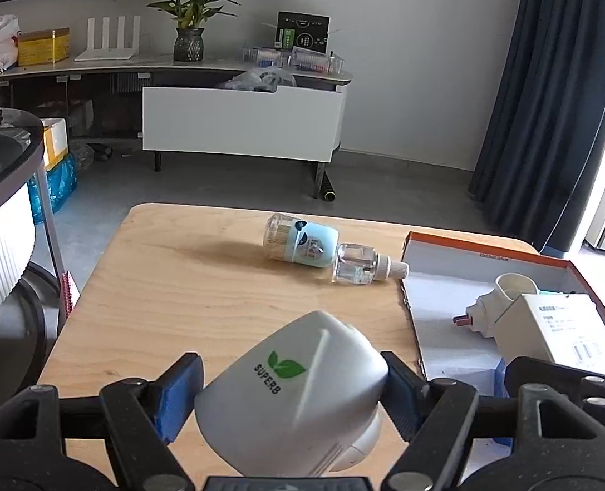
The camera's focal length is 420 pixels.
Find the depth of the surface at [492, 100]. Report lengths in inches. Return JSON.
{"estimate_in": 62}
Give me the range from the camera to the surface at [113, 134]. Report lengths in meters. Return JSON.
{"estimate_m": 1.38}
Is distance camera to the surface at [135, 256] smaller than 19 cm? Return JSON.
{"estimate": false}
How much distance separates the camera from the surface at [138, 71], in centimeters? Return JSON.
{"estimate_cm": 116}
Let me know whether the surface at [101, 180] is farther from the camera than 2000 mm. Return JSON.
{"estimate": false}
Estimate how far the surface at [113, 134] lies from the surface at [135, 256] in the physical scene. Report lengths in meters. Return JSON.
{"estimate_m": 1.19}
